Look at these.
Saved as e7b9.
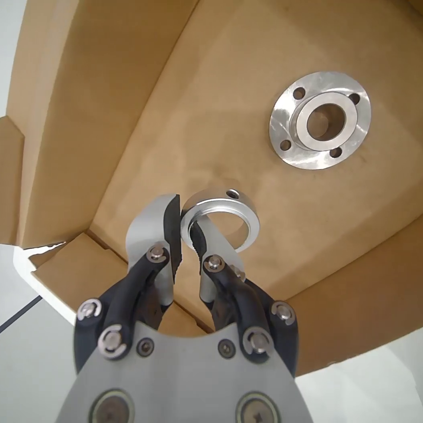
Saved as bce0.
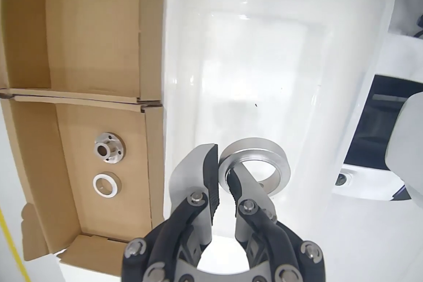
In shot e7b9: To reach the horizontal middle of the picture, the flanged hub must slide left.
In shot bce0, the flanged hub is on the left.
